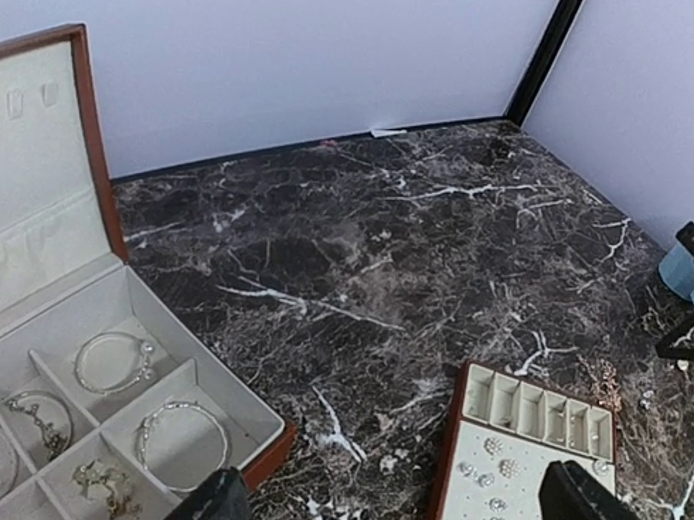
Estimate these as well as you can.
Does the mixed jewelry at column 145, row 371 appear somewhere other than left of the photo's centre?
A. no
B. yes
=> A.
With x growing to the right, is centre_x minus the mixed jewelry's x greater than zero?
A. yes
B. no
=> A.
